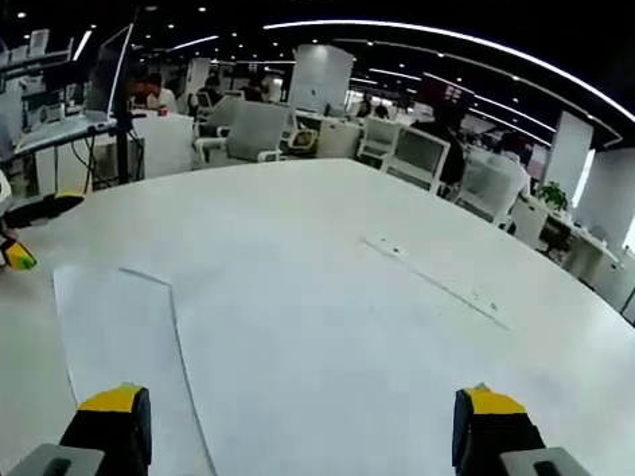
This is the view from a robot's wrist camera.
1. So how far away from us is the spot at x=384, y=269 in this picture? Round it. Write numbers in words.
forty-one centimetres
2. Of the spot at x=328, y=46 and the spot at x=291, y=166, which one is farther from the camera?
the spot at x=328, y=46
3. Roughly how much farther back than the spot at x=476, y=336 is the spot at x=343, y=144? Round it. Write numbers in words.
three hundred twenty-nine centimetres
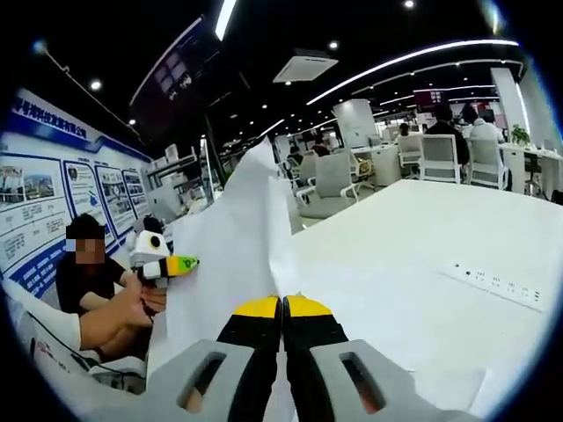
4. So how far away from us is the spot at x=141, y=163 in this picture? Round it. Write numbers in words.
three hundred fifty-eight centimetres
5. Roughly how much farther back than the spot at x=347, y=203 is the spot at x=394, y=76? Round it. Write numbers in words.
one hundred forty-three centimetres
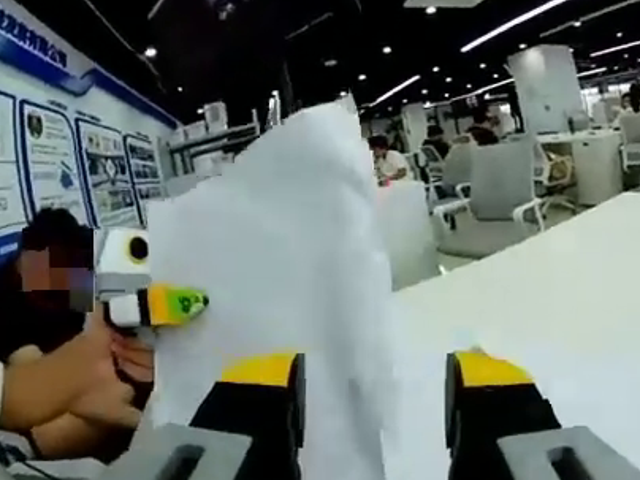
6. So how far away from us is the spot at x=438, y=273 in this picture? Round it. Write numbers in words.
two hundred eight centimetres
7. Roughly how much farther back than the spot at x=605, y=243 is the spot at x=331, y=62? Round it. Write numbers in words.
four hundred thirty-six centimetres
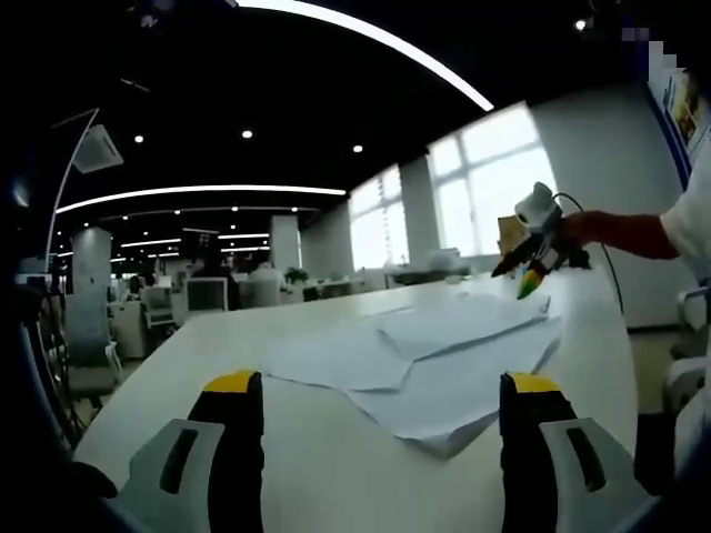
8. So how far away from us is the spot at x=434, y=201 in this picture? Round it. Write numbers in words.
three hundred nineteen centimetres
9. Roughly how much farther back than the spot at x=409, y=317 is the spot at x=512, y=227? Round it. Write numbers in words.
one hundred centimetres
